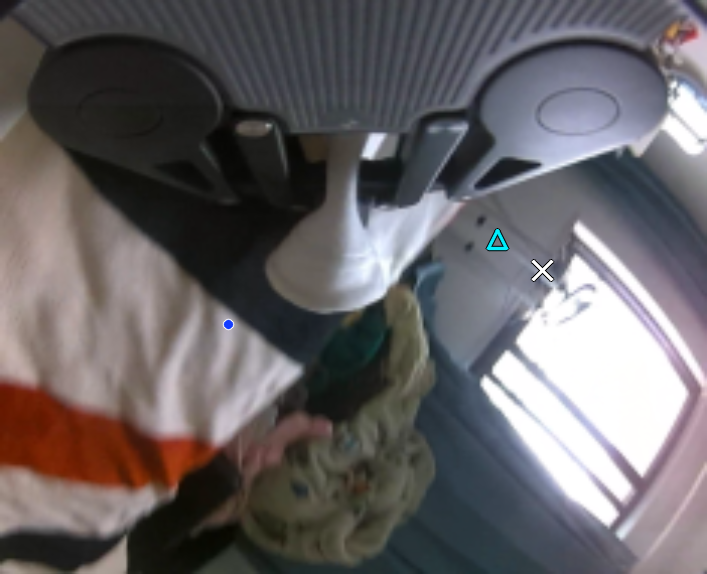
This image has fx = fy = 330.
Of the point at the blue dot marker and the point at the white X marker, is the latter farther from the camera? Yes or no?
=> Yes.
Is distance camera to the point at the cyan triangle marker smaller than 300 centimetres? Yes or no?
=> Yes.
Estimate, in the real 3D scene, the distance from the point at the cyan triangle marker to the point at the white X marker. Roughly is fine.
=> Looks like 31 centimetres.
